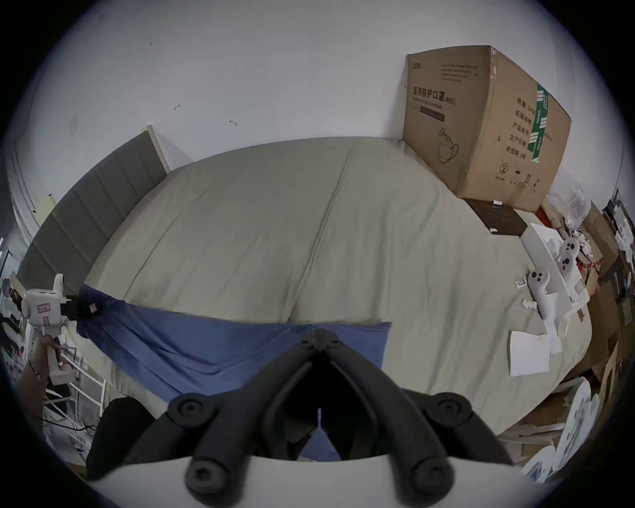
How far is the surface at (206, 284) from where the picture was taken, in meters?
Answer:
Roughly 0.325 meters.
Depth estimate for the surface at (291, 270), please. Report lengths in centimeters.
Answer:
Roughly 33.3 centimeters.
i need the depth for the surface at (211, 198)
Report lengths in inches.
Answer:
Roughly 21.6 inches.
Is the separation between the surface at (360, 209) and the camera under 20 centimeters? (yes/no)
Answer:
No.
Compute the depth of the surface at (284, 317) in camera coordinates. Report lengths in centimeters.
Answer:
Roughly 27.5 centimeters.
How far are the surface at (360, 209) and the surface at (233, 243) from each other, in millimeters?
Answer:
Roughly 303 millimeters.
